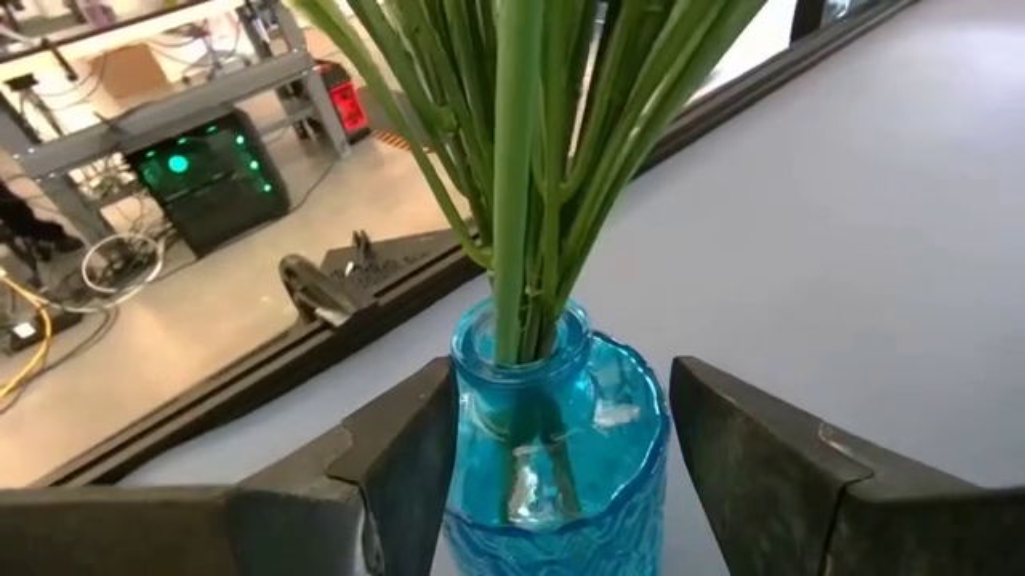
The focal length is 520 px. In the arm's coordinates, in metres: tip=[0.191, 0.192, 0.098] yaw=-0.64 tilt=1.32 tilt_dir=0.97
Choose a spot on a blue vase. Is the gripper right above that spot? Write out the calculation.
Blue vase: at (556, 493)
Where the gripper would land: (565, 383)
Error right in the image: about -0.004 m
Error up in the image: about -0.016 m
Image right, in the arm's axes = (cos(yaw), sin(yaw)) = (cos(-0.64), sin(-0.64)) = (0.802, -0.597)
Image up, in the arm's axes = (-sin(yaw), cos(yaw)) = (0.597, 0.802)
Move = error right * image right + error up * image up = -0.004 * (0.802, -0.597) + (-0.016) * (0.597, 0.802) = (-0.013, -0.010) m
Goal = tip + move = (0.191, 0.192) + (-0.013, -0.010) = (0.178, 0.182) m
Length of the move = sqrt((-0.013)^2 + (-0.010)^2) = 0.016 m
Lined up (within 0.02 m)? 0.016 < 0.02, so yes
